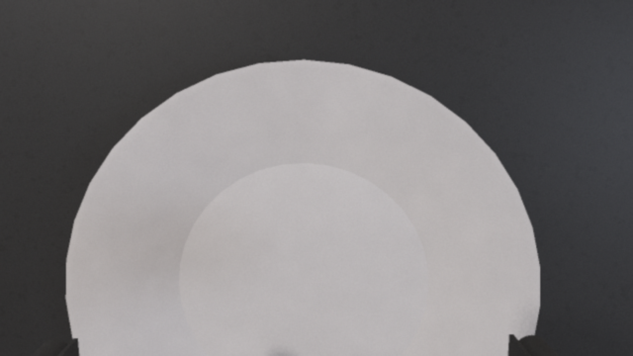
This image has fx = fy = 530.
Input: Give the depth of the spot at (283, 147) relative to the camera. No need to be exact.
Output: 21 cm
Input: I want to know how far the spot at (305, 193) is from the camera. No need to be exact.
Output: 22 cm
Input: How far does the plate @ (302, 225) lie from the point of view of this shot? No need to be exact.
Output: 22 cm
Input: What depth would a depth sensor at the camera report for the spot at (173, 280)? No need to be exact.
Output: 23 cm
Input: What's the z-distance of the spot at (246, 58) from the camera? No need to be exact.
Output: 21 cm
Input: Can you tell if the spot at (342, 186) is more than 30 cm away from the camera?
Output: nope
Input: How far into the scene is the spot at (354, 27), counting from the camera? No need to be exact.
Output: 21 cm
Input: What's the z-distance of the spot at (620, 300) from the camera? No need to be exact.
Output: 23 cm
